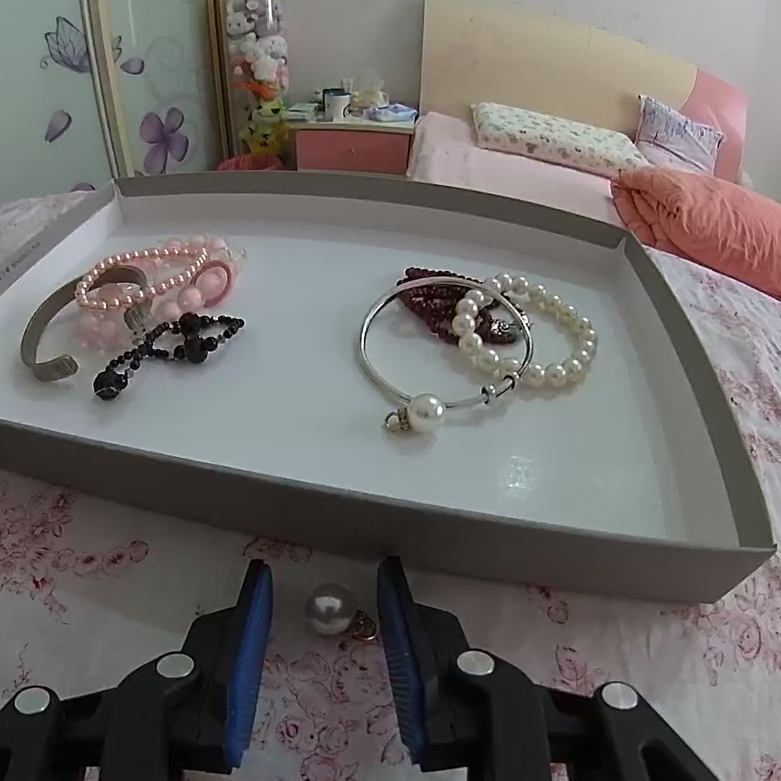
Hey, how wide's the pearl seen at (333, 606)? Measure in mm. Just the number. 13
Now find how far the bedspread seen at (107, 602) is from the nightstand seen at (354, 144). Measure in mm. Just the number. 1870
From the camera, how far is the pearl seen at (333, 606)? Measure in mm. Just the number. 116
